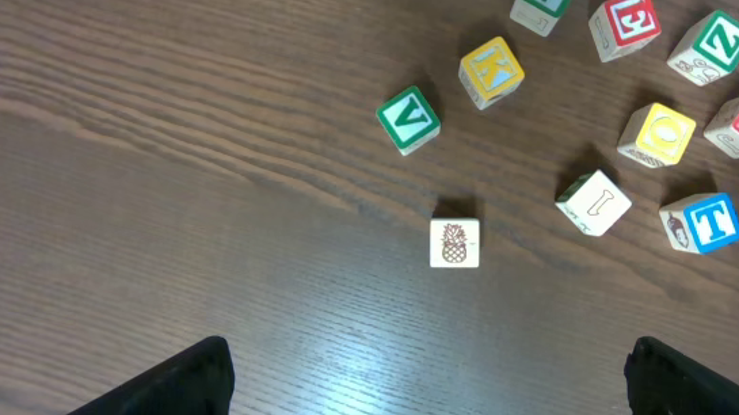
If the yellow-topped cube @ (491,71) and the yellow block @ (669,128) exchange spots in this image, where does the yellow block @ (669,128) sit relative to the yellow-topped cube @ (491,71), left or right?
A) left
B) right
A) left

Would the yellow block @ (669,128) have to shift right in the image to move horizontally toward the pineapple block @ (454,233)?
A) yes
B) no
B) no

